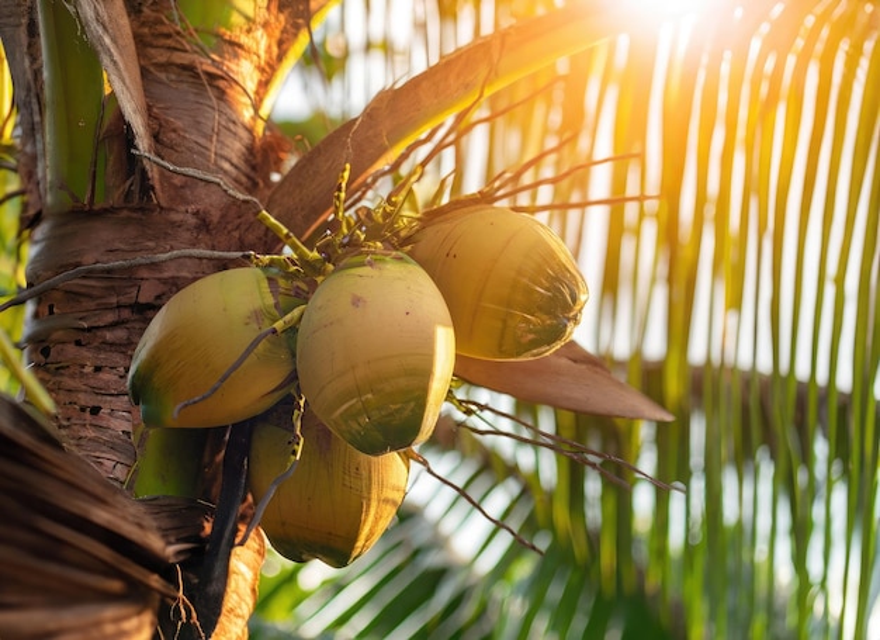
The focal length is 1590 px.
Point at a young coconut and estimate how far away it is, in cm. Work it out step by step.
Position in the image: (377, 352)
Endpoints: (374, 252), (378, 453)
Apparent size = sqrt((378 - 374)^2 + (453 - 252)^2) = 201 px
Actual size ≈ 19.8 cm
Depth = focal length * actual size / apparent size = 1590 * 19.8 / 201 = 156.6 cm
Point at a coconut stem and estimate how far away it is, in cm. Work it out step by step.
Position in the image: (295, 246)
Endpoints: (260, 211), (325, 274)
Apparent size = sqrt((325 - 260)^2 + (274 - 211)^2) = 91 px
Actual size ≈ 9.8 cm
Depth = focal length * actual size / apparent size = 1590 * 9.8 / 91 = 171.2 cm
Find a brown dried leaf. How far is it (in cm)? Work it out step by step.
Position in the image: (563, 384)
Endpoints: (456, 362), (672, 415)
Apparent size = sqrt((672 - 456)^2 + (415 - 362)^2) = 222 px
Actual size ≈ 26.5 cm
Depth = focal length * actual size / apparent size = 1590 * 26.5 / 222 = 189.8 cm
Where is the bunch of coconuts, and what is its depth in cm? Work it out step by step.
Position in the image: (347, 366)
Endpoints: (137, 476), (571, 256)
Apparent size = sqrt((571 - 137)^2 + (476 - 256)^2) = 487 px
Actual size ≈ 50.5 cm
Depth = focal length * actual size / apparent size = 1590 * 50.5 / 487 = 164.9 cm
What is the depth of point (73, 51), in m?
1.781
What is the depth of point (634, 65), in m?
2.459
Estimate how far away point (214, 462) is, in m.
1.770
